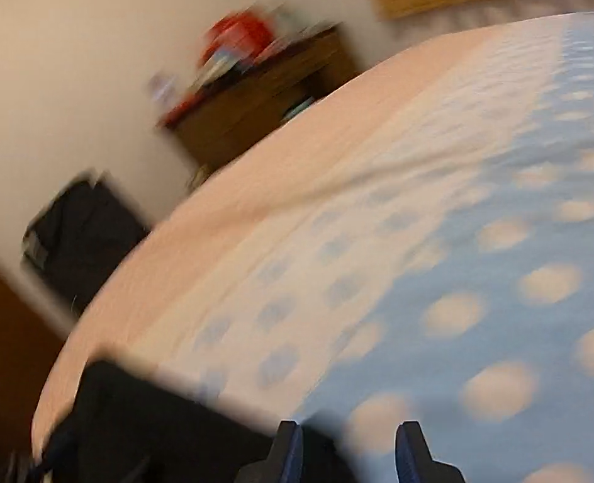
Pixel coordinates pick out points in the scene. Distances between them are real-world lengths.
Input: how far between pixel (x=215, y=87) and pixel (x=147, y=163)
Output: Roughly 0.65 meters.
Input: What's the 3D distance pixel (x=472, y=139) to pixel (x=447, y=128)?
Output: Roughly 0.06 meters.
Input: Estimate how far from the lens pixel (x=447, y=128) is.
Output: Roughly 0.42 meters.
